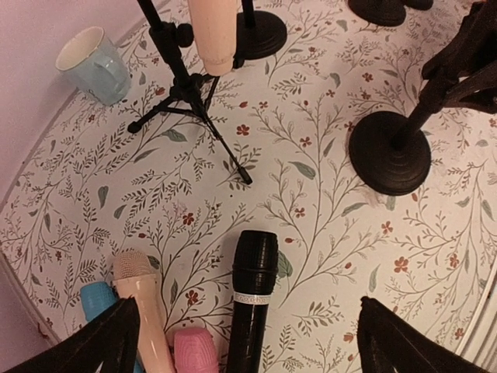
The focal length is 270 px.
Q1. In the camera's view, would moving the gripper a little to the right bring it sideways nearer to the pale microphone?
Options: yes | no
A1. no

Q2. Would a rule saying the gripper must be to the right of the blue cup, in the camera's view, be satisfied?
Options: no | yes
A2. yes

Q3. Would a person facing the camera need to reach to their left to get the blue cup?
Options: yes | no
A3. no

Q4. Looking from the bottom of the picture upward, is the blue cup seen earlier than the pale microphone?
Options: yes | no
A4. no

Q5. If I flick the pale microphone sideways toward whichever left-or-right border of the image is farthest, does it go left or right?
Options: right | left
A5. right

